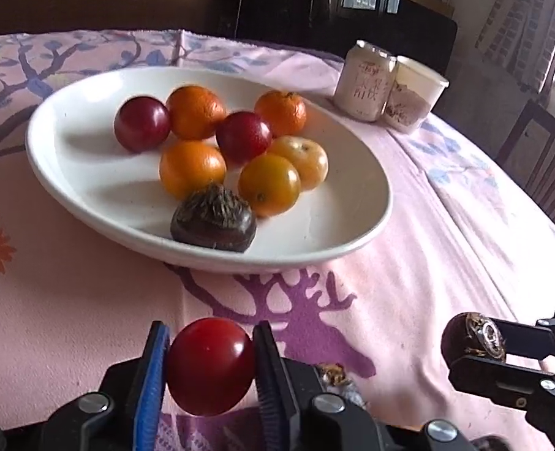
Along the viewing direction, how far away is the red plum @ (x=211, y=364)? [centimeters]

10.5 centimeters

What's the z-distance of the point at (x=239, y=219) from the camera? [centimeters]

18.6 centimeters

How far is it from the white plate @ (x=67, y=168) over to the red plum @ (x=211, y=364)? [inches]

6.8 inches

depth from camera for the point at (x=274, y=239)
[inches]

8.8 inches

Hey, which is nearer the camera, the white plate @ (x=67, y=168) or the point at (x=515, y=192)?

the white plate @ (x=67, y=168)

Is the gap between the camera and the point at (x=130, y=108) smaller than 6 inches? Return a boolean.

false

